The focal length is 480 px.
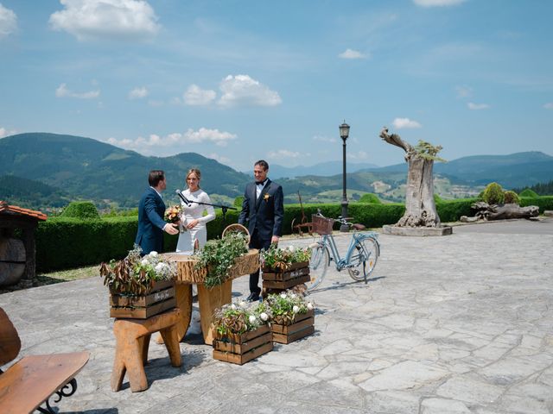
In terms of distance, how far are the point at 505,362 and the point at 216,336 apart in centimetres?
299

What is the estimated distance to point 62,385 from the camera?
130 inches

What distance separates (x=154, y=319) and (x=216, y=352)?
951 millimetres

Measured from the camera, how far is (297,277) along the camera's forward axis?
668 cm

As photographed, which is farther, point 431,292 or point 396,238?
point 396,238

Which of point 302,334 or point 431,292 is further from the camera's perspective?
point 431,292

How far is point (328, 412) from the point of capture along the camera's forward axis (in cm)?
382

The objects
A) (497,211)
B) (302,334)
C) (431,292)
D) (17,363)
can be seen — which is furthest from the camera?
(497,211)

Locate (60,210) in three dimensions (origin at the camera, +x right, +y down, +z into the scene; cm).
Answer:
(-627, 11, 1406)

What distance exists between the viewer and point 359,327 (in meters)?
6.23

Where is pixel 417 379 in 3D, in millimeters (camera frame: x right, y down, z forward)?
(1314, 1611, 4492)

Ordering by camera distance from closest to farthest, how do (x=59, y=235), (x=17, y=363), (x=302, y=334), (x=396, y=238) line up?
(x=17, y=363) → (x=302, y=334) → (x=59, y=235) → (x=396, y=238)

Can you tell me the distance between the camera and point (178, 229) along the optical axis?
622 centimetres

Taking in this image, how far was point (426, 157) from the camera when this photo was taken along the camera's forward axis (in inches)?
707

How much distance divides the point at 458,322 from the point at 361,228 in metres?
2.82

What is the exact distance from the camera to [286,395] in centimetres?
415

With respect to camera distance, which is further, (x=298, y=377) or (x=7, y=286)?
(x=7, y=286)

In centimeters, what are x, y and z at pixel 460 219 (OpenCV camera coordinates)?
(989, 67, 2602)

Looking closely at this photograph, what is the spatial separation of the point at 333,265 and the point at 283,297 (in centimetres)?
570

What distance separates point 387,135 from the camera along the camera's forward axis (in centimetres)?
1884

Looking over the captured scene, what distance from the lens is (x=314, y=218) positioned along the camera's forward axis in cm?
880

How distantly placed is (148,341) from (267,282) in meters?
2.09

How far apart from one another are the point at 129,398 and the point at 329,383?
178cm
